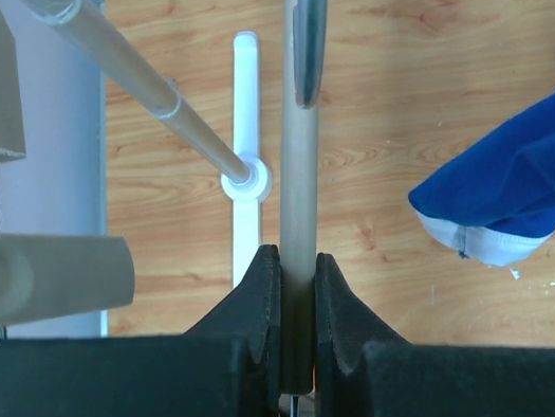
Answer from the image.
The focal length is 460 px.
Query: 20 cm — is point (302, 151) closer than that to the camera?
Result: yes
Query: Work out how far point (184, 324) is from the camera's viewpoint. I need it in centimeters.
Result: ~55.0 cm
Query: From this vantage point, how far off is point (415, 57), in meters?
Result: ~0.548 m
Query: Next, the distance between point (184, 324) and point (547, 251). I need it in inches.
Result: ~16.6 in
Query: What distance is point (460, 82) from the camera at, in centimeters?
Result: ~53.4 cm
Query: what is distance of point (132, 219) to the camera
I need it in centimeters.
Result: ~58.4 cm
